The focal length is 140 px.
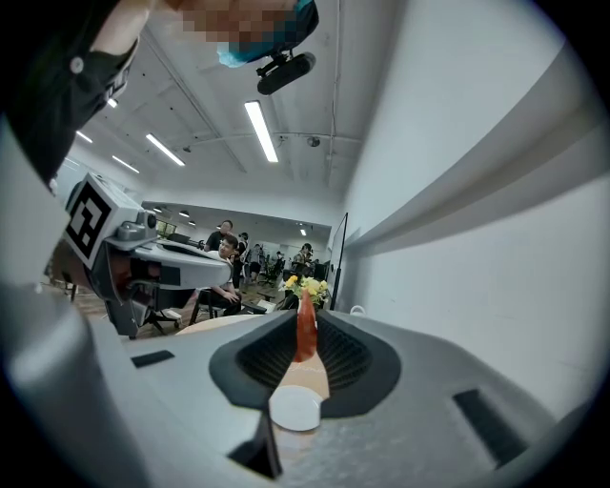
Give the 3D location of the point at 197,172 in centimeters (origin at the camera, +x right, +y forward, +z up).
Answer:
(-361.3, 392.2, 233.0)

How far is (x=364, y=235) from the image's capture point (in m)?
1.278

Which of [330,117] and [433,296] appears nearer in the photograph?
[433,296]

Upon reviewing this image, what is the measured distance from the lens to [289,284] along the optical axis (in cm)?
71.0

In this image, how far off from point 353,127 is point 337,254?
5.817 ft

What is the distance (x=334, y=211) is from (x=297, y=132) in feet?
6.104

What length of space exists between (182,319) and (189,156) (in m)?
4.504

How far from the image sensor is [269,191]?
140.87 inches

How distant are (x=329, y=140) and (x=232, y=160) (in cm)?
283.6

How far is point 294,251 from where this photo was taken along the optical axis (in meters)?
5.005

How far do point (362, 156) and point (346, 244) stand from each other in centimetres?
119.0

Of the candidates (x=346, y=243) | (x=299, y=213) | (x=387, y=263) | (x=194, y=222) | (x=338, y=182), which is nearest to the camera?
(x=387, y=263)

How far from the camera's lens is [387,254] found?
3.396 feet

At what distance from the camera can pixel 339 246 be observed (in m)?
1.541

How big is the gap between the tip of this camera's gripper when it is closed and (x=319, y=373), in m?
0.522

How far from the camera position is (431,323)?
0.451 metres

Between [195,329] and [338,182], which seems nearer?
[195,329]

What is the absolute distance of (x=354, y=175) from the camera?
7.127 feet

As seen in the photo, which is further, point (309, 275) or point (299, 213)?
point (299, 213)

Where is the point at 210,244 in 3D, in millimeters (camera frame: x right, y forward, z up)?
(-1556, 2115, -36)

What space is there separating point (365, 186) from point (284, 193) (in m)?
2.525

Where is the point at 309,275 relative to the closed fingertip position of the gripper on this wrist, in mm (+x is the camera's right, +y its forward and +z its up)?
(50, 1472, -322)

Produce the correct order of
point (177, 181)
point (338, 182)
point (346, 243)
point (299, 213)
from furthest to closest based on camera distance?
point (177, 181)
point (299, 213)
point (338, 182)
point (346, 243)

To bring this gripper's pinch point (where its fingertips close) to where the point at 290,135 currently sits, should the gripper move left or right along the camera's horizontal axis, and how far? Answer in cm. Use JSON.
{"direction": "left", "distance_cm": 23.0}

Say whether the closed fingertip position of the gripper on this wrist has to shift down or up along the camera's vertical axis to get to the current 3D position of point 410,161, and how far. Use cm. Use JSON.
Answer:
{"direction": "up", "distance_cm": 44.5}

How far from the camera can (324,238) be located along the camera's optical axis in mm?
5150

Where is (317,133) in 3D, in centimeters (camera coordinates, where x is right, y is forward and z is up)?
(18.8, 187.3, 163.3)
